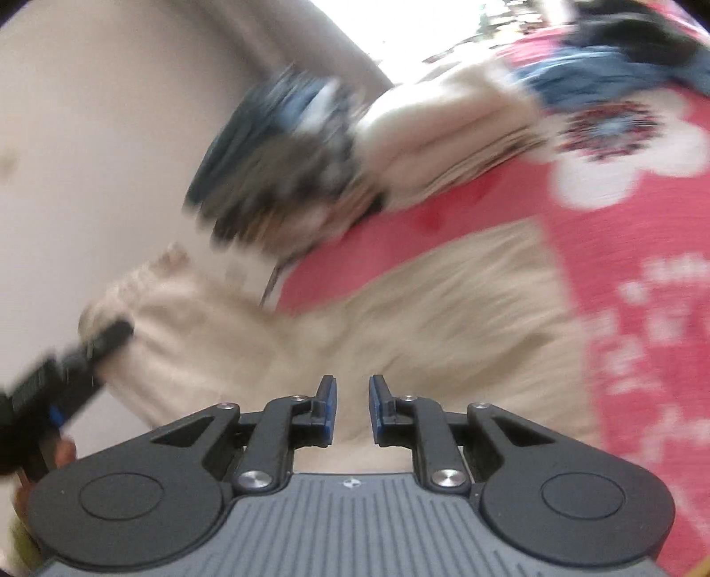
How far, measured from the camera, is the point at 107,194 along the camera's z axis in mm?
893

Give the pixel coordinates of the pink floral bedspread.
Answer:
[644,275]

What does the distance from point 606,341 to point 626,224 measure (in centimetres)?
8.5

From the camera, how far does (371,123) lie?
353mm

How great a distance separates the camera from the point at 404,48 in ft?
4.932

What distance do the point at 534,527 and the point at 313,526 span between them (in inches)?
1.49

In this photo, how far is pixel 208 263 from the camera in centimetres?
118.1

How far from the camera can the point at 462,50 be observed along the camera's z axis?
0.278 meters

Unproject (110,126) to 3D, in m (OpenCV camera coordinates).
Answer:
(-0.954, -0.700, 0.897)

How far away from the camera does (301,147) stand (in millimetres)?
398

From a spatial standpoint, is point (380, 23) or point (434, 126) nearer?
point (434, 126)

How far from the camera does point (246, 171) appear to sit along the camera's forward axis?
0.430 m

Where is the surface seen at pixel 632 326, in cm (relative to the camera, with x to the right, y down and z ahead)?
(14.4, 1.1, 12.6)

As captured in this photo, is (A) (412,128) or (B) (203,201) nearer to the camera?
(A) (412,128)

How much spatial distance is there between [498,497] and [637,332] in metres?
0.139

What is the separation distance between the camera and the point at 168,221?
107.9 cm

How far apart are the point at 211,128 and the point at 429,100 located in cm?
136.2

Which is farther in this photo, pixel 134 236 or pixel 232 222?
pixel 134 236
